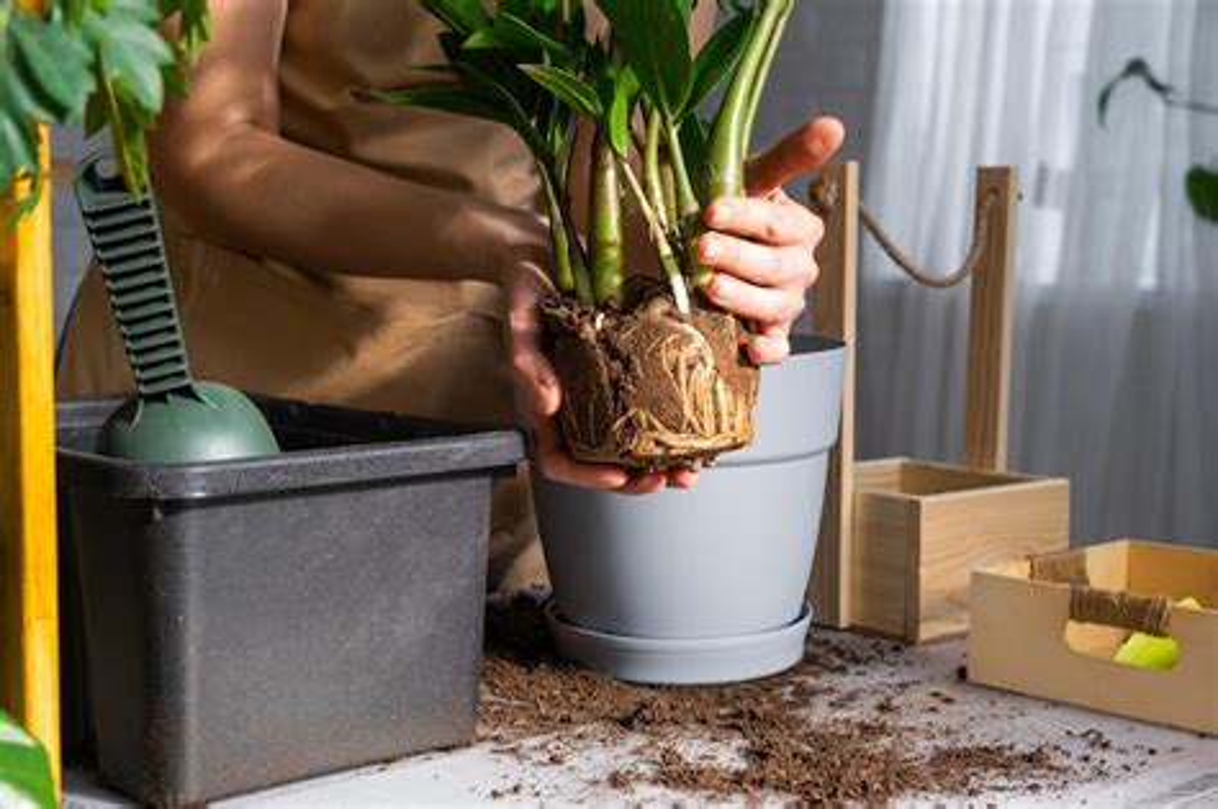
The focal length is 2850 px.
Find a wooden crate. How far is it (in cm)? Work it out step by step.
Pixel: (931, 504)
Opposite edges: (916, 638), (982, 170)
Span in the image = sqrt((982 - 916)**2 + (638 - 170)**2) = 473 px
Physical span ~ 27.5 cm
Depth = focal length * physical span / span in the image = 2850 * 27.5 / 473 = 165.7 cm
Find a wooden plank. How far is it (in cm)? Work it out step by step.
Pixel: (841, 455)
Opposite edges: (831, 625), (841, 168)
Span in the image = sqrt((841 - 831)**2 + (625 - 168)**2) = 457 px
Physical span ~ 26.7 cm
Depth = focal length * physical span / span in the image = 2850 * 26.7 / 457 = 166.5 cm
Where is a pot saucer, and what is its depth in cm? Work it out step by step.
Pixel: (682, 653)
Opposite edges: (558, 651), (803, 656)
Span in the image = sqrt((803 - 558)**2 + (656 - 651)**2) = 245 px
Physical span ~ 12.8 cm
Depth = focal length * physical span / span in the image = 2850 * 12.8 / 245 = 148.9 cm
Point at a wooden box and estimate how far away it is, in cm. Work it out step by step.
Pixel: (941, 540)
Opposite edges: (851, 584), (1067, 481)
Span in the image = sqrt((1067 - 851)**2 + (584 - 481)**2) = 239 px
Physical span ~ 13.8 cm
Depth = focal length * physical span / span in the image = 2850 * 13.8 / 239 = 164.6 cm
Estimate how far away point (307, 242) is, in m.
1.60
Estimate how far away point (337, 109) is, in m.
1.75
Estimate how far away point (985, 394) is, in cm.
175.3
